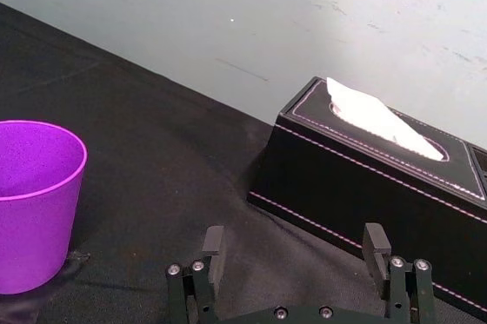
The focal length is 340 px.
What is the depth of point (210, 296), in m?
0.142
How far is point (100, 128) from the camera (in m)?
0.336
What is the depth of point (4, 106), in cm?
32.1
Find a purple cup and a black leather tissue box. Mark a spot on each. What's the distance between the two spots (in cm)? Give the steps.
Purple cup: pixel (38, 158), depth ≈ 20.2 cm
Black leather tissue box: pixel (467, 212), depth ≈ 24.5 cm
Difference across the image ≈ 28.3 cm
Depth difference = 24.5 - 20.2 = 4.3 cm
Total distance = √(difference across the image² + depth difference²) = √(28.3² + 4.3²) = 28.6 cm
